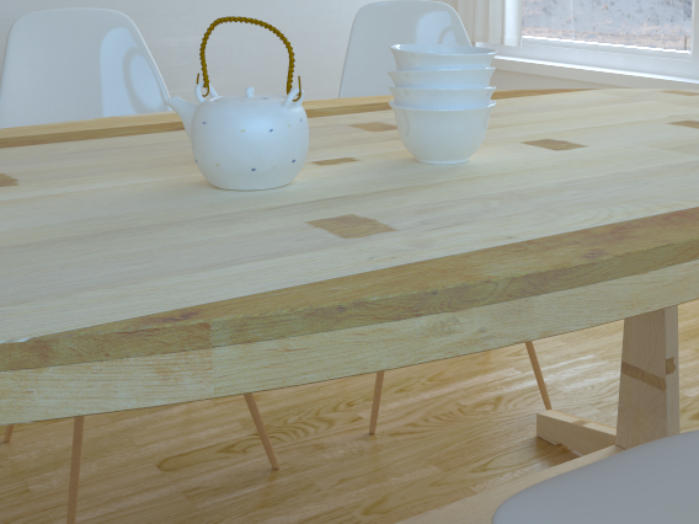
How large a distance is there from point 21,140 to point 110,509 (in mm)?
756

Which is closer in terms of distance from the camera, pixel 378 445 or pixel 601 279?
pixel 601 279

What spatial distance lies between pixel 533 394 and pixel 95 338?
71.7 inches

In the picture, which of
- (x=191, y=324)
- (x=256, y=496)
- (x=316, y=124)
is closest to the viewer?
(x=191, y=324)

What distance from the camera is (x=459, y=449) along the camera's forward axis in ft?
7.58

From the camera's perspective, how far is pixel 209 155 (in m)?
1.33

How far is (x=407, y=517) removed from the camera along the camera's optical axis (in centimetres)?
206

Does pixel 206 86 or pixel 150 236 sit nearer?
pixel 150 236

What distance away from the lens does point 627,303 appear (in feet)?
3.49

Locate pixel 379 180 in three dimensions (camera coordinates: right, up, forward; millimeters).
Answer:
(39, 105, 1403)

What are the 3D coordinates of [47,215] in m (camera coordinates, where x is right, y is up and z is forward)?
(-0.34, 0.05, 1.25)

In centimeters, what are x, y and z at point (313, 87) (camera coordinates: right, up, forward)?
(-12, 55, 346)

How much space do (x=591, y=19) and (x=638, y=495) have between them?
3.60 meters

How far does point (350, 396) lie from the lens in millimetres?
2595

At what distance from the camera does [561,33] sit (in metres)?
4.62

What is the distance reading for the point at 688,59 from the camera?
401cm

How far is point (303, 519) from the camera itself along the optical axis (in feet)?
6.78

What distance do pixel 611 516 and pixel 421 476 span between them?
3.65ft

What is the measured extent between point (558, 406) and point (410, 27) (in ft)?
3.22

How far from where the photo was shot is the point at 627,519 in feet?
3.64

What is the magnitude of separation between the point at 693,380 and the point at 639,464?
151 centimetres

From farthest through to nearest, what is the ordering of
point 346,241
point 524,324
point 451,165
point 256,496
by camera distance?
point 256,496, point 451,165, point 346,241, point 524,324

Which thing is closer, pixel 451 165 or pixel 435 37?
pixel 451 165
